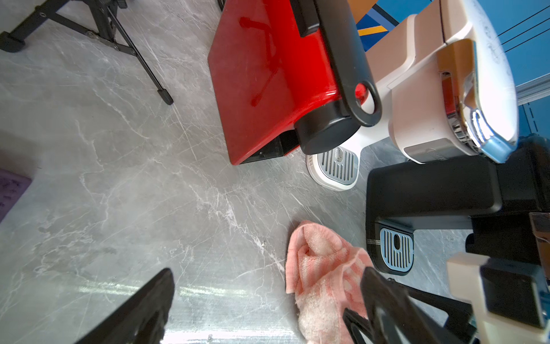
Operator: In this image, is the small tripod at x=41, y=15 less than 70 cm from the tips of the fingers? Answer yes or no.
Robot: Yes.
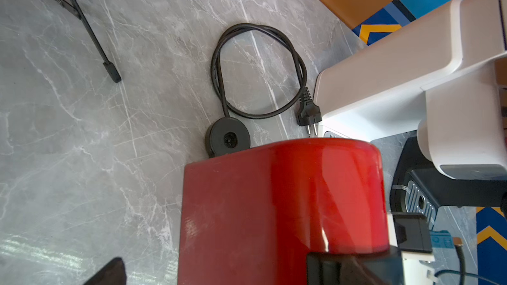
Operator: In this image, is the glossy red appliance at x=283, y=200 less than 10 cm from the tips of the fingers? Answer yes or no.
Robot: Yes.
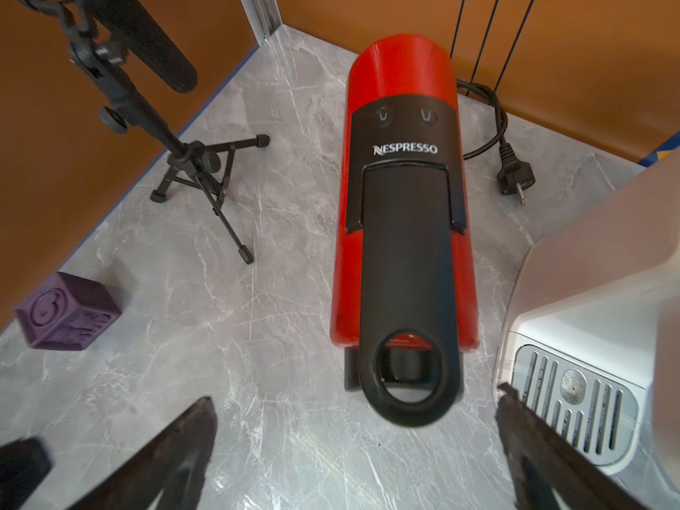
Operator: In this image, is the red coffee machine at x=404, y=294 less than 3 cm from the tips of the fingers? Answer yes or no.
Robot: No.
